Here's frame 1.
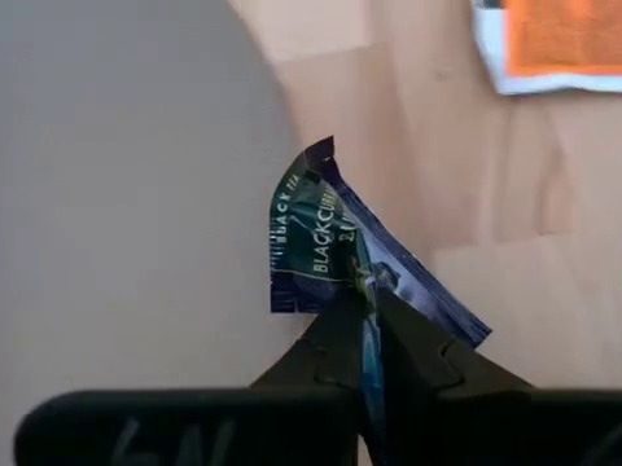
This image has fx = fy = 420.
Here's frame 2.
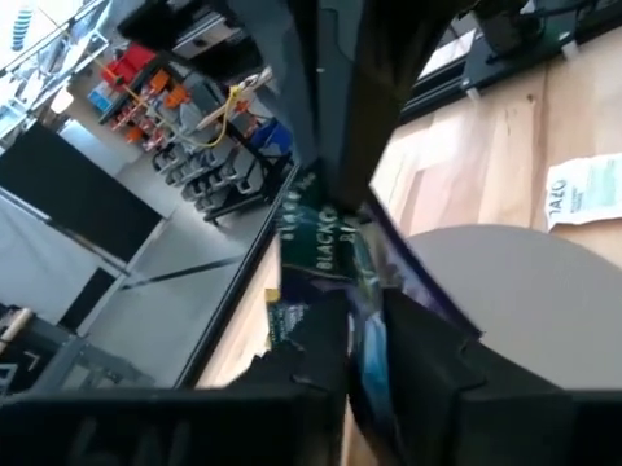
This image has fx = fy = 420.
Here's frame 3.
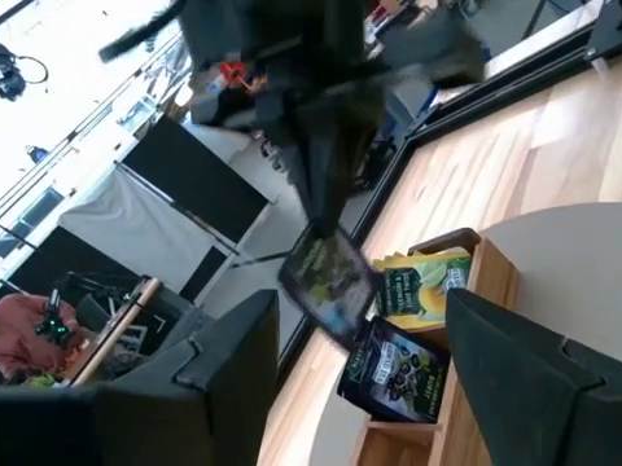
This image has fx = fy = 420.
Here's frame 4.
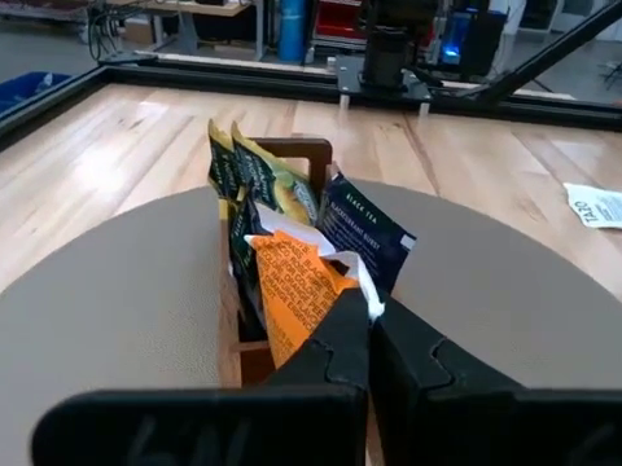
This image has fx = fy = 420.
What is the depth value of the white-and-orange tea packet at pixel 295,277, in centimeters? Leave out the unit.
12.7
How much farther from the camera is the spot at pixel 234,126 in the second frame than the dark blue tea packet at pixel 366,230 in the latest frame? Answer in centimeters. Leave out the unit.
287.5
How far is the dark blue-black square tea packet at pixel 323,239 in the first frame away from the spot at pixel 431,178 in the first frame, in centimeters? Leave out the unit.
4.8
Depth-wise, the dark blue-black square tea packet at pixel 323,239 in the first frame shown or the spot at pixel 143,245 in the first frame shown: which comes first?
dark blue-black square tea packet at pixel 323,239 in the first frame shown
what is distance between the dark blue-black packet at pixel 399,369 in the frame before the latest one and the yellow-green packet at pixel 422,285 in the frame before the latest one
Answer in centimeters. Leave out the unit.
7.5
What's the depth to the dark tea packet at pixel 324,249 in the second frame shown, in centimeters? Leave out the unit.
10.9
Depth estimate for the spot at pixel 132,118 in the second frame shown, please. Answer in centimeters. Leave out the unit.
304.0
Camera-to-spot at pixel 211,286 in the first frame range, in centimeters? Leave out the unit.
13.3
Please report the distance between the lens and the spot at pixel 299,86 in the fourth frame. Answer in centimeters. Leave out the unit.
56.1
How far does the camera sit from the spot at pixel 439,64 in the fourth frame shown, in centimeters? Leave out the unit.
388.0
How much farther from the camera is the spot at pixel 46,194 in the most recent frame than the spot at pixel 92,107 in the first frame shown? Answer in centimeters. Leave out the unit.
16.4
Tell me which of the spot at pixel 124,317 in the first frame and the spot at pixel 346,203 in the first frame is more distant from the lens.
spot at pixel 124,317 in the first frame
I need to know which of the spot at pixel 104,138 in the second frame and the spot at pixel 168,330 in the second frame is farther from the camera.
spot at pixel 104,138 in the second frame
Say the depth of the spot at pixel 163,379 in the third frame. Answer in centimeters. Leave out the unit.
6.3
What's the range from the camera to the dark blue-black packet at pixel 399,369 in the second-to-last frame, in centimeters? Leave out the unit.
30.5
